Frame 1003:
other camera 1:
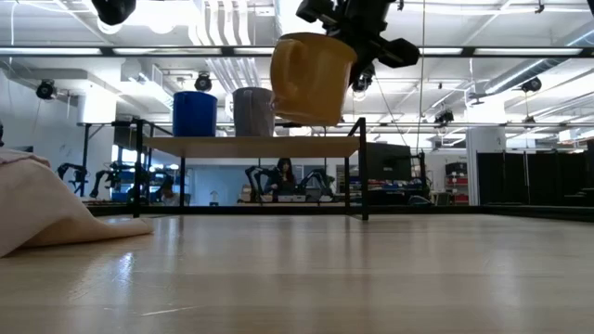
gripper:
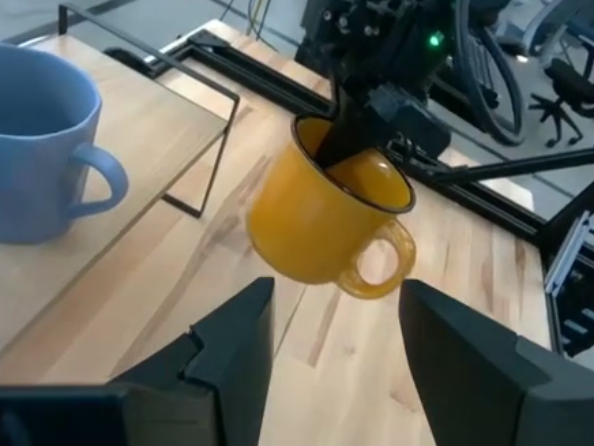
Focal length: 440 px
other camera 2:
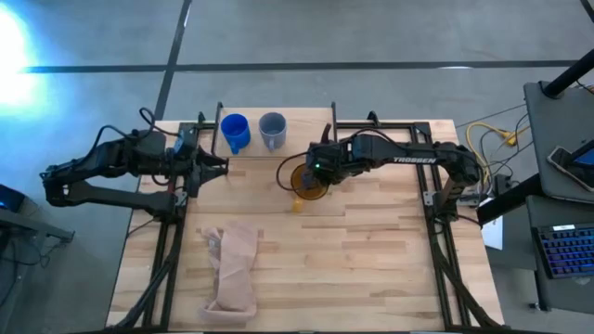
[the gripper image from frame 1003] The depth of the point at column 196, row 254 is 54.9 cm.
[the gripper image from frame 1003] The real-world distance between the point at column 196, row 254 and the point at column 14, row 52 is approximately 32.5 cm.
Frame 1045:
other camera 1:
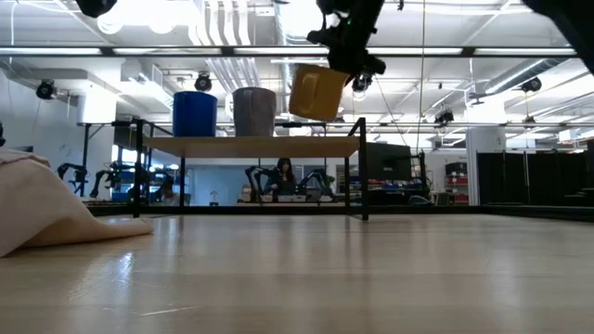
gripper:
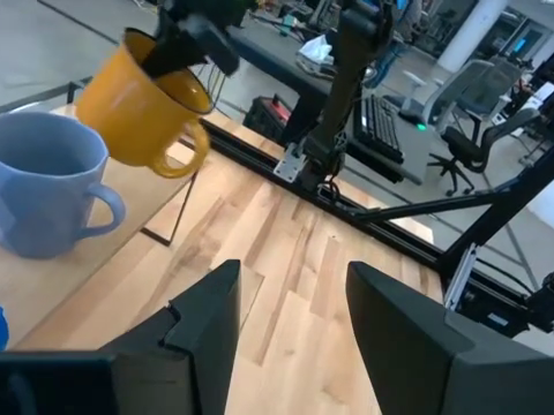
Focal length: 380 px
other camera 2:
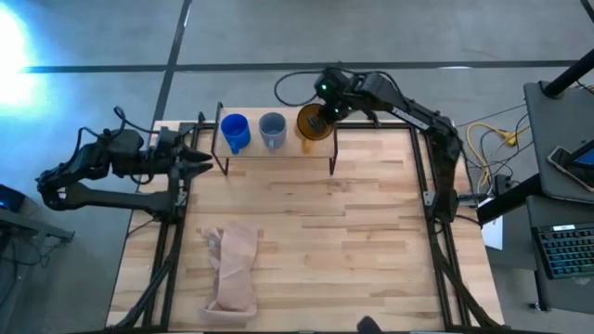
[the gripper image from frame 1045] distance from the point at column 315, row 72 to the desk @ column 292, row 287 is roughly 91.9 cm
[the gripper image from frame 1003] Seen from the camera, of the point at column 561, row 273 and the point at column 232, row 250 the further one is the point at column 561, row 273.
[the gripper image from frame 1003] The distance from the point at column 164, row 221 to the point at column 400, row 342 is 35.5 cm.
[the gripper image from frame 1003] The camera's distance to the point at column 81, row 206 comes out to 30.2 cm.
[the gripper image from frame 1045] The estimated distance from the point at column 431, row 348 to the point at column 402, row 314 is 1.0 cm.
